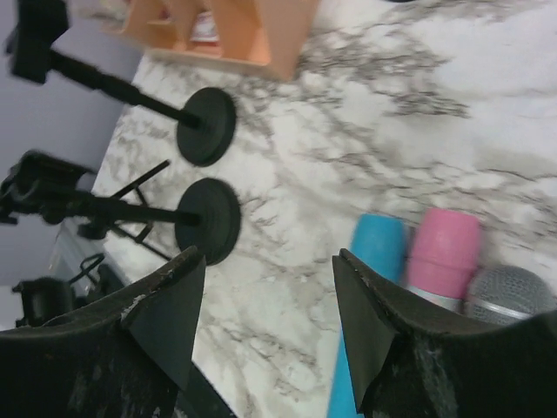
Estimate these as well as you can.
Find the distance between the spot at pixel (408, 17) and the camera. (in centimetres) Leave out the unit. 32.2
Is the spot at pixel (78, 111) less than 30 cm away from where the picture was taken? no
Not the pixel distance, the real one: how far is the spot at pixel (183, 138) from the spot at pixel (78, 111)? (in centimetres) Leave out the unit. 28.7
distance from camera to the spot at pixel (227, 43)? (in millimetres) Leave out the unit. 409
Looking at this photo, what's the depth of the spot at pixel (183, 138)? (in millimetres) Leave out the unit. 474
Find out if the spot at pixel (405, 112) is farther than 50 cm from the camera no
